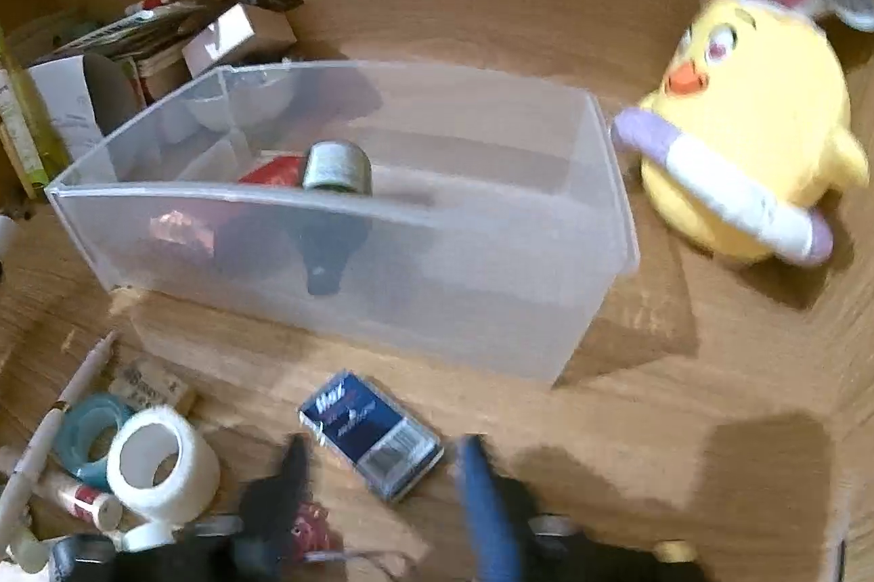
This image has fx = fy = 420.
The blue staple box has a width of 0.029 m.
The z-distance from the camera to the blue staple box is 0.146 m.
